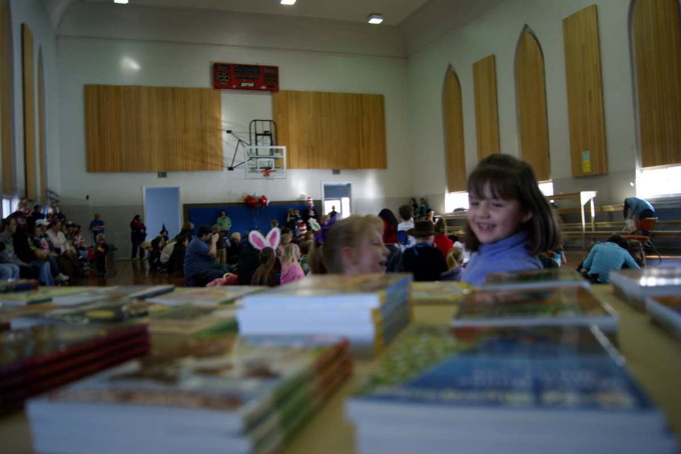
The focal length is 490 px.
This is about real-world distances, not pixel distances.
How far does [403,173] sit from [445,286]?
46.9 feet

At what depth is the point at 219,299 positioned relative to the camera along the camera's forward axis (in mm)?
1353

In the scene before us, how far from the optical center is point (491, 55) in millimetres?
12273

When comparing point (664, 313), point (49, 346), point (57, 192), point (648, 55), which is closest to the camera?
point (49, 346)

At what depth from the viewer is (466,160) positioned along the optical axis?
43.8 feet

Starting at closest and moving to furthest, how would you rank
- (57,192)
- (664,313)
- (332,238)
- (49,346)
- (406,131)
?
(49,346), (664,313), (332,238), (57,192), (406,131)

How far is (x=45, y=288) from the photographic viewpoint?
6.01 feet

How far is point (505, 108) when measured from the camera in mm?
12008

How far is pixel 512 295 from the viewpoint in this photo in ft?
3.11

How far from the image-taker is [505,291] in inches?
39.6

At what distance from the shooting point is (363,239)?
2.08 m

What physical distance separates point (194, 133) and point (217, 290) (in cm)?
1286

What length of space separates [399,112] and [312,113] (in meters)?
2.91

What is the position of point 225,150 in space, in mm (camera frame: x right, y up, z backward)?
(-3231, 2154, -13797)

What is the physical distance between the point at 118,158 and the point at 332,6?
7081mm

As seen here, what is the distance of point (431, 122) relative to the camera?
14.7 metres

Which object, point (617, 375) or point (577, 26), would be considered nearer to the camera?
point (617, 375)

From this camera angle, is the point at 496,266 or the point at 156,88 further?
the point at 156,88

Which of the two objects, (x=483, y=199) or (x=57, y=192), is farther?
(x=57, y=192)

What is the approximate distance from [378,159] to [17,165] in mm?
9548

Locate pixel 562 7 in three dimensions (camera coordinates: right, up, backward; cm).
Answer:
(468, 463, -1034)

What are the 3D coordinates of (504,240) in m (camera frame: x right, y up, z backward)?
(0.60, -0.05, -1.80)

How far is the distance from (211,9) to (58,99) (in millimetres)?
4668
